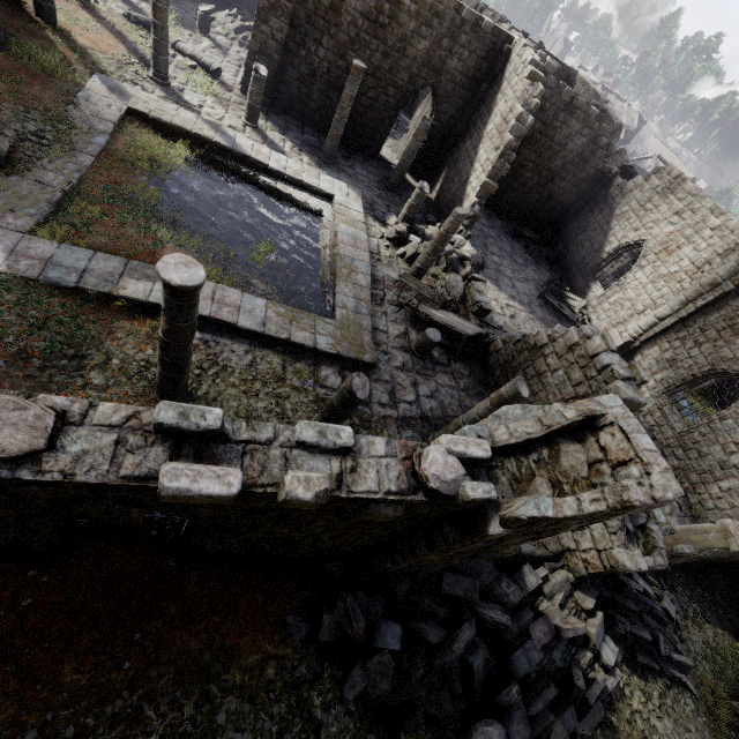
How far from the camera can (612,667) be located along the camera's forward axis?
8445 mm

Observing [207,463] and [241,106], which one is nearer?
[207,463]

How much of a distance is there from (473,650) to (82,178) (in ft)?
48.3

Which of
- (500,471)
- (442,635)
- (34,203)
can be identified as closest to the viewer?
(500,471)

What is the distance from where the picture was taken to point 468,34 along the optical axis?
52.7 ft

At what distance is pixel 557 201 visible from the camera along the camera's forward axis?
74.8 feet

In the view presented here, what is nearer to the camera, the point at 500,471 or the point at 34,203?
the point at 500,471

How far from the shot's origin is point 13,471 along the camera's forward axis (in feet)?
8.87

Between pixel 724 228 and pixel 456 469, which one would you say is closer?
pixel 456 469

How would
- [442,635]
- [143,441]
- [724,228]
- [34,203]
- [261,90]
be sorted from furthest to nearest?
[724,228]
[261,90]
[34,203]
[442,635]
[143,441]

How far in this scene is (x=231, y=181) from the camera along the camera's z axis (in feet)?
44.4

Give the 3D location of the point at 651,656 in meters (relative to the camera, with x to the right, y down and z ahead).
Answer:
(7.31, 7.43, 9.57)

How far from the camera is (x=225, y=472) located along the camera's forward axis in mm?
3100

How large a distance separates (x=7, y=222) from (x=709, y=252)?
2449 centimetres

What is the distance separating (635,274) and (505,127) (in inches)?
401

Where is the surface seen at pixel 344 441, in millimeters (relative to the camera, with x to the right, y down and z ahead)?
(-262, 762, 3900)

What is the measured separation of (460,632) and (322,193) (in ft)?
49.5

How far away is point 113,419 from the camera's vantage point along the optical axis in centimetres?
318

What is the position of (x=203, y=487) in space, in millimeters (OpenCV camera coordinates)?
(-1335, 953, 2977)

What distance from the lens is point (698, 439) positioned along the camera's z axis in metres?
15.2

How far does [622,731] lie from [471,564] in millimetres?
5103

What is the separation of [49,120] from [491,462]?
14.6 metres

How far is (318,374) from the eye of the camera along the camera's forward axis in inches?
398
